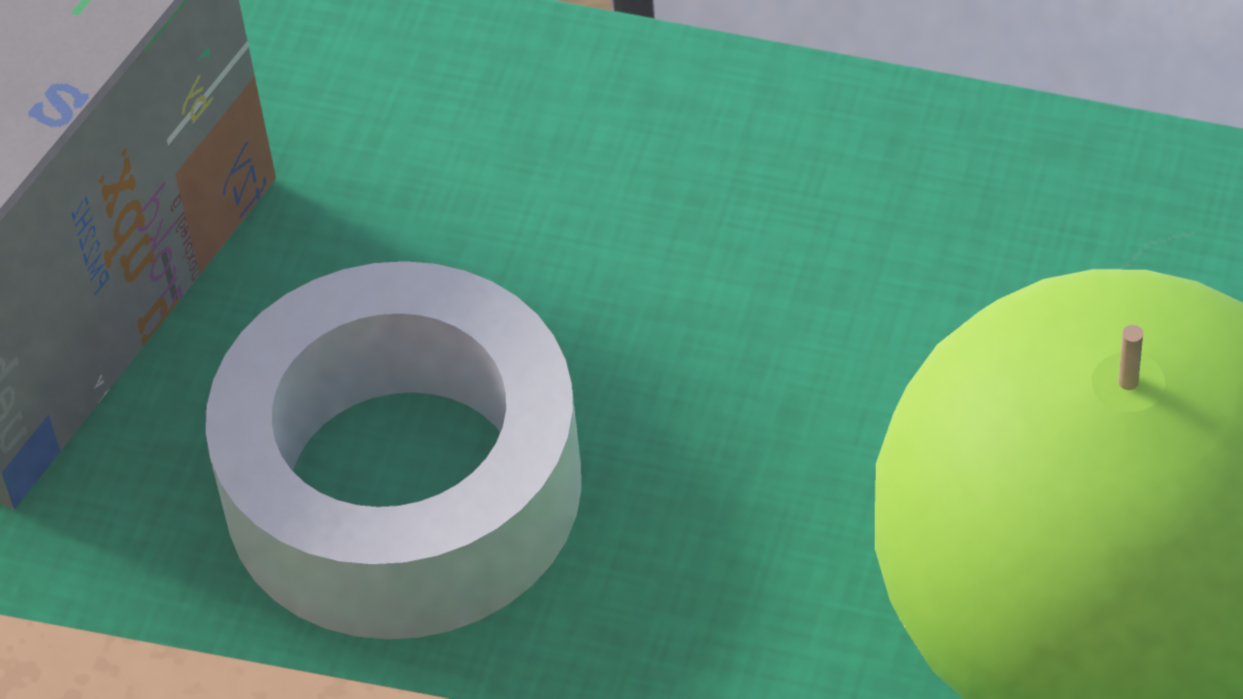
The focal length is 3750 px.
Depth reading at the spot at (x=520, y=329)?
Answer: 20.3 inches.
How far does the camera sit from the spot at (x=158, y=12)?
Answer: 20.0 inches.
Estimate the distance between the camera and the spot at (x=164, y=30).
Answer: 20.0 inches.
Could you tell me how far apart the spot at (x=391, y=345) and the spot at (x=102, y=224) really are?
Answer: 1.7 inches.
